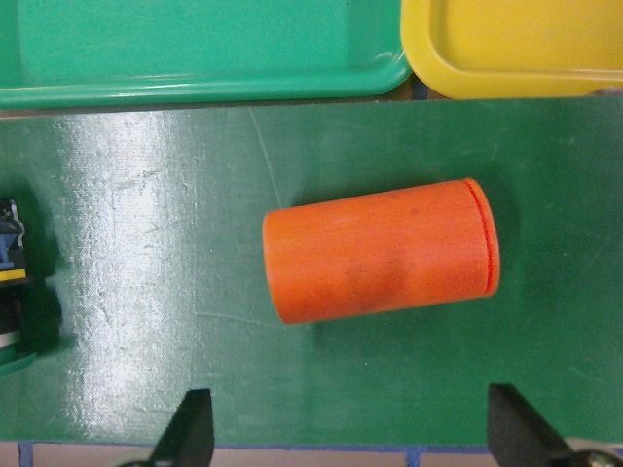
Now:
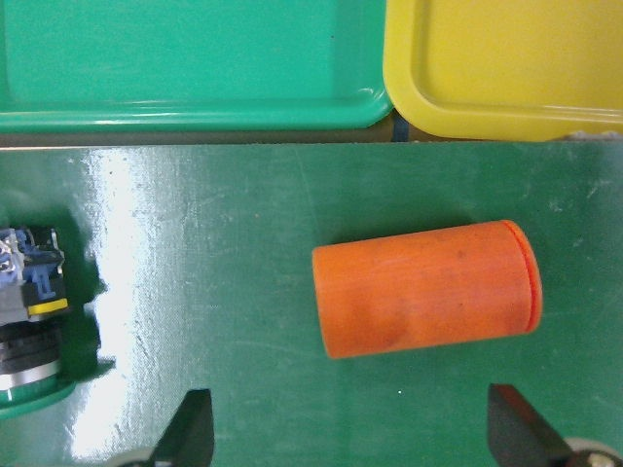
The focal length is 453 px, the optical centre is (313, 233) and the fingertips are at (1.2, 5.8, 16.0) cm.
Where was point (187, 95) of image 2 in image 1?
[199, 67]
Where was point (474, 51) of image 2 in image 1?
[496, 13]
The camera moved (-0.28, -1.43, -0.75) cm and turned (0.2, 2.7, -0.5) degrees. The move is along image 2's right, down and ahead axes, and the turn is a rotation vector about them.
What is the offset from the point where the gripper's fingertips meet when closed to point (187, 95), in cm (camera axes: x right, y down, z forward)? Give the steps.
Same point in image 1: (199, 67)
Lens distortion: small
With the camera's turn undone = (199, 67) rotated by (-0.2, -2.7, 0.5) degrees = (178, 66)
Parallax in y = 66 - 95 = -29 px
Pixels from centre = 66 - 233 = -167 px
Depth = (focal length * move down - pixels from centre * move ahead) / parallax = (453 * (-1.43) - (-167) * (-0.75)) / (-29) = (-647.79 - 125.25) / (-29) = -773.04 / (-29) = 26.7 cm
Right of the camera = (x - centre x) * depth / focal length = (187 - 313) * 26.7 / 453 = -7.4 cm
Down from the camera = (y - centre y) * depth / focal length = (95 - 233) * 26.7 / 453 = -8.1 cm
Offset = (right, down, depth) - fingertips = (-7.4, -8.1, 26.7) - (1.2, 5.8, 16.0) = (-8.6, -13.9, 10.7) cm
Between the fingers? no
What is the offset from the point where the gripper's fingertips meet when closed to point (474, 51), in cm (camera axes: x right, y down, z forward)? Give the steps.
Same point in image 1: (496, 13)
Lens distortion: small
With the camera's turn undone = (496, 13) rotated by (-0.2, -2.7, 0.5) degrees = (473, 20)
Parallax in y = 20 - 51 = -31 px
Pixels from centre = 20 - 233 = -213 px
Depth = (focal length * move down - pixels from centre * move ahead) / parallax = (453 * (-1.43) - (-213) * (-0.75)) / (-31) = (-647.79 - 159.75) / (-31) = -807.54 / (-31) = 26.0 cm
Right of the camera = (x - centre x) * depth / focal length = (474 - 313) * 26.0 / 453 = 9.2 cm
Down from the camera = (y - centre y) * depth / focal length = (51 - 233) * 26.0 / 453 = -10.4 cm
Offset = (right, down, depth) - fingertips = (9.2, -10.4, 26.0) - (1.2, 5.8, 16.0) = (8.0, -16.2, 10.0) cm
Between the fingers? no
